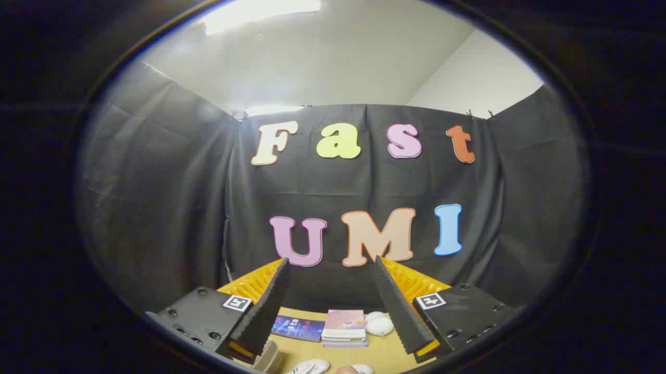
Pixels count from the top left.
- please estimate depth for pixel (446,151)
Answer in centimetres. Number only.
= 79.0
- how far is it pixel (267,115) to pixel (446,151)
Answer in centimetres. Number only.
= 122.5
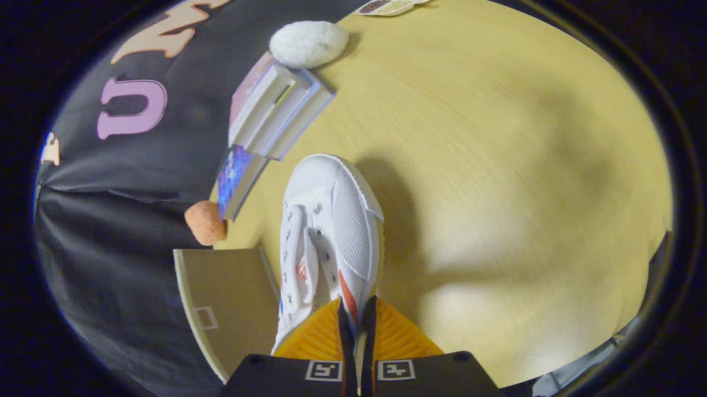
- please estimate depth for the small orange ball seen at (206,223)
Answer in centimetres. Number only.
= 52.5
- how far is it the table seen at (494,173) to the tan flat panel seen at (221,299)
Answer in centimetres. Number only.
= 39.0
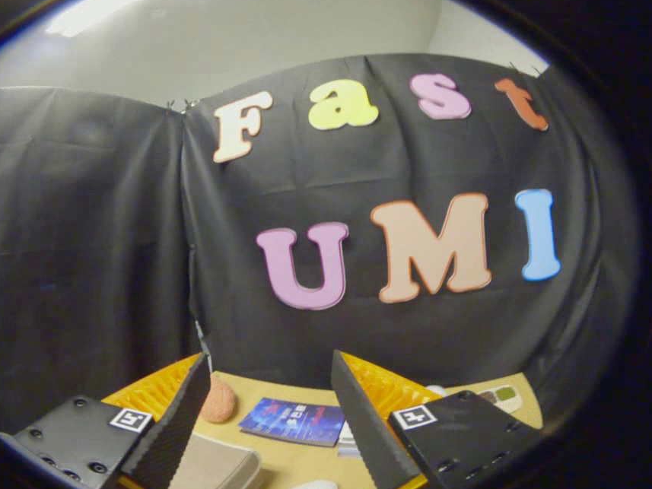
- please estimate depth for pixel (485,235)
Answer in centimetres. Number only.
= 62.1
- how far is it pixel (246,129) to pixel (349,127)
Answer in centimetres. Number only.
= 42.0
